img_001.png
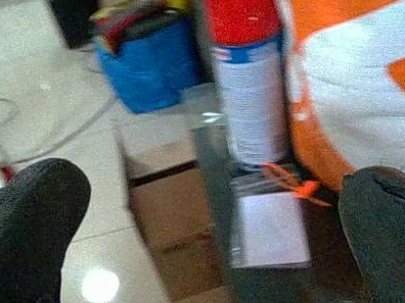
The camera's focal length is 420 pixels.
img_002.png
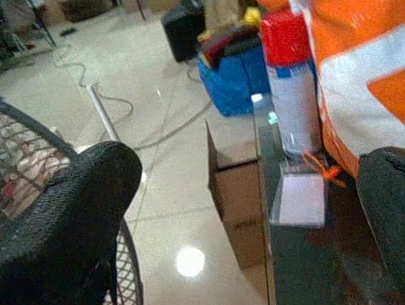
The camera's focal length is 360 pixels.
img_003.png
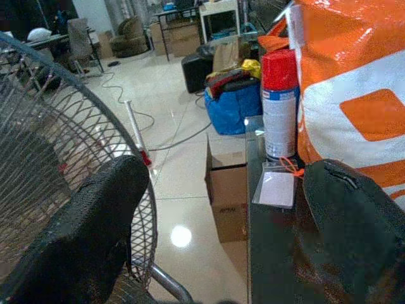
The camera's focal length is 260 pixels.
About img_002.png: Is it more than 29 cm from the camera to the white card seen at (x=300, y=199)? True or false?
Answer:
true
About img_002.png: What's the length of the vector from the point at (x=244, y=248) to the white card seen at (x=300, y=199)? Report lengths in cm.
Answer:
It's about 67.4 cm.
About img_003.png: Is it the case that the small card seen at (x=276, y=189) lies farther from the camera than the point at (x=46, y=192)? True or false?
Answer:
true
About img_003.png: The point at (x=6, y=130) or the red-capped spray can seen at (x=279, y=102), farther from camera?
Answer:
The red-capped spray can seen at (x=279, y=102) is further.
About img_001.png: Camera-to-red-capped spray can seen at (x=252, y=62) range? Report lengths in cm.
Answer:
That's 38.6 cm.
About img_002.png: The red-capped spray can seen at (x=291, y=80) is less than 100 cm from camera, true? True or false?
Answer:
true
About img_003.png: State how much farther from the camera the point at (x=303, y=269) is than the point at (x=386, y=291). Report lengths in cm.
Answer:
About 27.7 cm further away.
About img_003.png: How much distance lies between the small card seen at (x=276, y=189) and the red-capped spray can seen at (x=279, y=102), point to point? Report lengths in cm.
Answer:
Looks like 15.3 cm.
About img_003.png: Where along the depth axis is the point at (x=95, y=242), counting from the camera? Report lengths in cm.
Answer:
Maybe 6.5 cm.
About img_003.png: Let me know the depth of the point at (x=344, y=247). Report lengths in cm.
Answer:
The point at (x=344, y=247) sits about 7.3 cm away.
